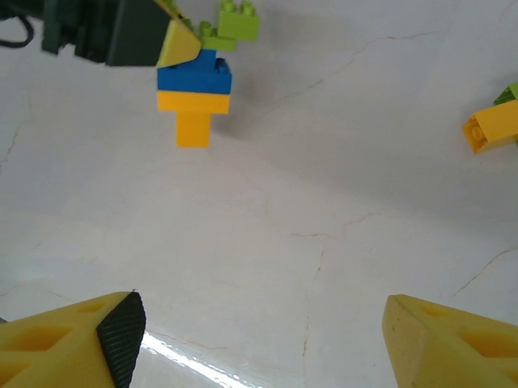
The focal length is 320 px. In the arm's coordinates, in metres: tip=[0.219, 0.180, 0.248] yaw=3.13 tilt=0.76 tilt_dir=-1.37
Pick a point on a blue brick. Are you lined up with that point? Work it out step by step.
Blue brick: pixel (186, 77)
Where the gripper would land, going straight down: (308, 290)
Gap right in the picture ≈ -0.086 m
Gap up in the picture ≈ 0.171 m
Picture right, in the arm's axes = (cos(yaw), sin(yaw)) = (cos(3.13), sin(3.13)) = (-1.000, 0.012)
Picture up, in the arm's axes = (-sin(yaw), cos(yaw)) = (-0.012, -1.000)
Move = gap right × picture right + gap up × picture up = -0.086 × (-1.000, 0.012) + 0.171 × (-0.012, -1.000) = (0.084, -0.172) m
Goal = tip + move = (0.219, 0.180) + (0.084, -0.172) = (0.303, 0.008) m
Distance to move = √(0.084² + (-0.172)²) = 0.191 m
Lined up (within 0.02 m)? 0.191 ≥ 0.02, so no
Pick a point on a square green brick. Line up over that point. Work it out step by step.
Square green brick: pixel (239, 22)
Where the gripper would land, going straight down: (308, 290)
Gap right in the picture ≈ -0.037 m
Gap up in the picture ≈ 0.206 m
Picture right, in the arm's axes = (cos(yaw), sin(yaw)) = (cos(3.13), sin(3.13)) = (-1.000, 0.012)
Picture up, in the arm's axes = (-sin(yaw), cos(yaw)) = (-0.012, -1.000)
Move = gap right × picture right + gap up × picture up = -0.037 × (-1.000, 0.012) + 0.206 × (-0.012, -1.000) = (0.035, -0.206) m
Goal = tip + move = (0.219, 0.180) + (0.035, -0.206) = (0.254, -0.026) m
Distance to move = √(0.035² + (-0.206)²) = 0.209 m
Already lined up (within 0.02 m)? 0.209 ≥ 0.02, so no
